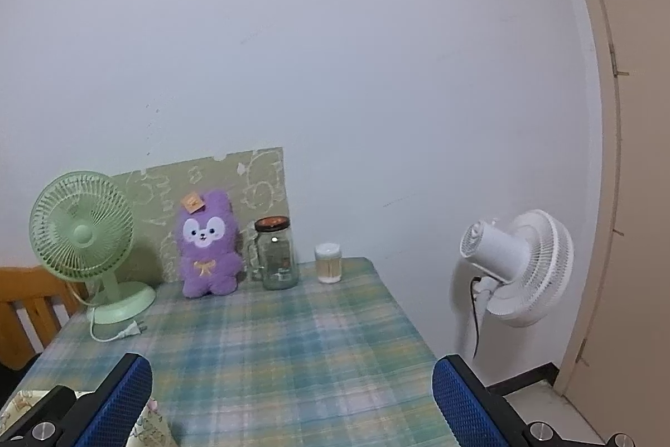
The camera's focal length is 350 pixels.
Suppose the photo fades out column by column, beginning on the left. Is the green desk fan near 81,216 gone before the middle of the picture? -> yes
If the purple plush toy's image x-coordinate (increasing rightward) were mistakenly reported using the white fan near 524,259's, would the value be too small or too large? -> too large
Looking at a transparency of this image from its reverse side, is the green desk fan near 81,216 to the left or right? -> right
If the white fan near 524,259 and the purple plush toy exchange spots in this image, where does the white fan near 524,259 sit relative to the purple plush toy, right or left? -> left
